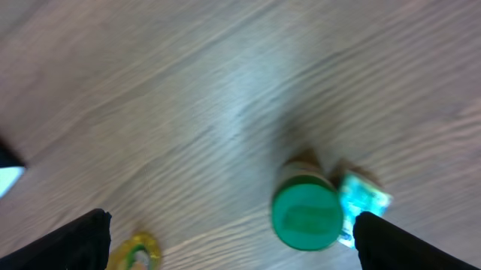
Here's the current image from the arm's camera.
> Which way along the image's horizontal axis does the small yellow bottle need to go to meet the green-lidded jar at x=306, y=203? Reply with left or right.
right
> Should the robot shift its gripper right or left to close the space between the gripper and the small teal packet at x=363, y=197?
right
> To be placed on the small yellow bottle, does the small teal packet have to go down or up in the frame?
down
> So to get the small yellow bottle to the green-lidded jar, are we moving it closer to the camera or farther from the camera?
closer
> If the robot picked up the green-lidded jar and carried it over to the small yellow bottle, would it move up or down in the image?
down
